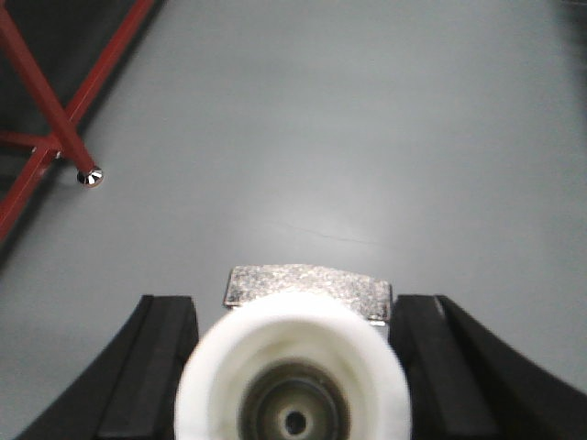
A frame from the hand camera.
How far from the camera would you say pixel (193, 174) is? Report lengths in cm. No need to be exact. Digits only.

148

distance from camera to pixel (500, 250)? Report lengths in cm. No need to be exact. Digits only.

129

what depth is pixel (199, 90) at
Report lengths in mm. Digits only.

1726

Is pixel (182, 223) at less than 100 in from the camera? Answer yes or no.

yes

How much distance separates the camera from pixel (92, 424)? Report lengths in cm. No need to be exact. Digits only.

9

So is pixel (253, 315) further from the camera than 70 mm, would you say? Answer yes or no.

yes

